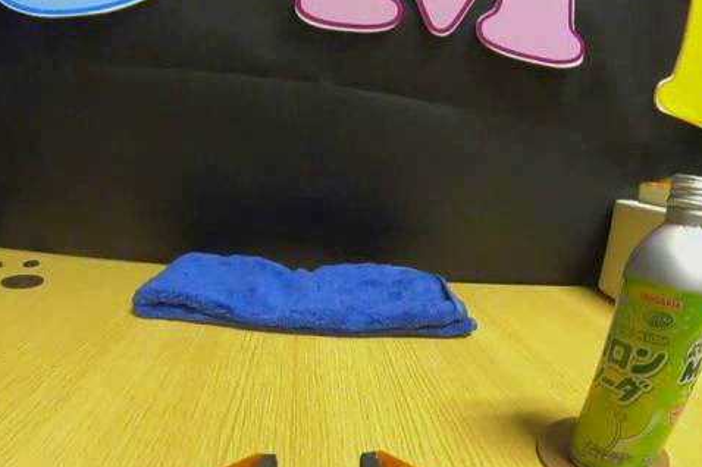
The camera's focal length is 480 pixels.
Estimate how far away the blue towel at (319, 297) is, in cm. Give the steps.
Real span ≈ 33.6 cm
Edges: (142, 286), (464, 306)
Span in the image = √((464 - 142)² + (306 - 286)²) = 323 px
Distance from the camera = focal length × real span / span in the image = 480 × 33.6 / 323 = 49.9 cm
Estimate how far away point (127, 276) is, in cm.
56.7
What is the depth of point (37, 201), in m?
0.574
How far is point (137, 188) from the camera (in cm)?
57.9
